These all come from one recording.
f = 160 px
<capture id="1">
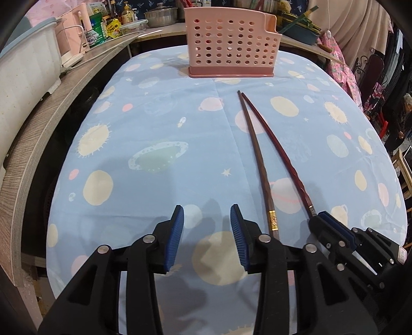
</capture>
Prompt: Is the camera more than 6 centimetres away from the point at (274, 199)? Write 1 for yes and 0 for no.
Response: 1

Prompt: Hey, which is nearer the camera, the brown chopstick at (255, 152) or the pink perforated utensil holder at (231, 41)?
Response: The brown chopstick.

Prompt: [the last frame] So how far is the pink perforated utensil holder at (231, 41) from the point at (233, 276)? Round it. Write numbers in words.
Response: Thirty-four centimetres.

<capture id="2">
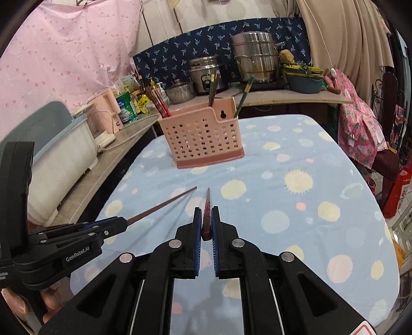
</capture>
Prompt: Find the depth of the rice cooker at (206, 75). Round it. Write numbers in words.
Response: Eighty-six centimetres.

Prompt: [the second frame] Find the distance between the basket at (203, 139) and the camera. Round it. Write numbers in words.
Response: Thirty-seven centimetres.

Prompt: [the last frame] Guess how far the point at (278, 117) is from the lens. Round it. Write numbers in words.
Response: Fifty-four centimetres.

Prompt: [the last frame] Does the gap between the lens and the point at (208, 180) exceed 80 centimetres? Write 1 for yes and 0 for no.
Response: 0

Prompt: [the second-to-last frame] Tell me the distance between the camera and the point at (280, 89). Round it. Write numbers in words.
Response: Twenty-six centimetres.

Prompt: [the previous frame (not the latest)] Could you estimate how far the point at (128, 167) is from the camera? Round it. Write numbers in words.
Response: Seventeen centimetres.

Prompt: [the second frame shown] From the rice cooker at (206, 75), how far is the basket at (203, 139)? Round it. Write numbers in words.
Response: Seventy-two centimetres.

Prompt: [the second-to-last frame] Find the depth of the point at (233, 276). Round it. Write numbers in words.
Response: Twelve centimetres.

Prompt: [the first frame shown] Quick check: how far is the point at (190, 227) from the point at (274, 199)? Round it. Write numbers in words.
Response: Nine centimetres.

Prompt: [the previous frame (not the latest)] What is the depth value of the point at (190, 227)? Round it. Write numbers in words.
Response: Fourteen centimetres.

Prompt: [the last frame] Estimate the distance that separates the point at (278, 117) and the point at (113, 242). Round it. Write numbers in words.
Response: Sixty-six centimetres.

